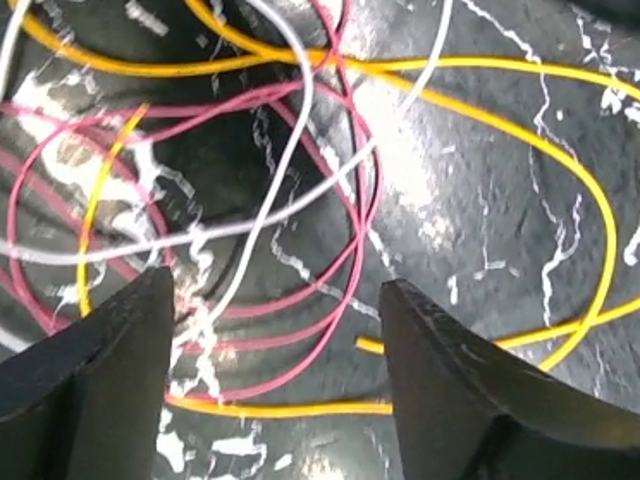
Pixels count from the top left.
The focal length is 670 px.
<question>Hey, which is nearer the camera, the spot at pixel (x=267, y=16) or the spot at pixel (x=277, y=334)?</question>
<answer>The spot at pixel (x=267, y=16)</answer>
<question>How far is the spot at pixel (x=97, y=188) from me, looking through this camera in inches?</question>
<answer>6.8 inches</answer>
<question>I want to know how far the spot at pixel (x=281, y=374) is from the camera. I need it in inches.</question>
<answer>8.0 inches</answer>
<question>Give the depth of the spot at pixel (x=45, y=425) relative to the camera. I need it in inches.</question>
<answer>2.7 inches</answer>
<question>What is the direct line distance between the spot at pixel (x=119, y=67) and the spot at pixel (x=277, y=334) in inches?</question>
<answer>3.5 inches</answer>
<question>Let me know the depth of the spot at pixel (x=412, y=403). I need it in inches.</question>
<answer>4.4 inches</answer>
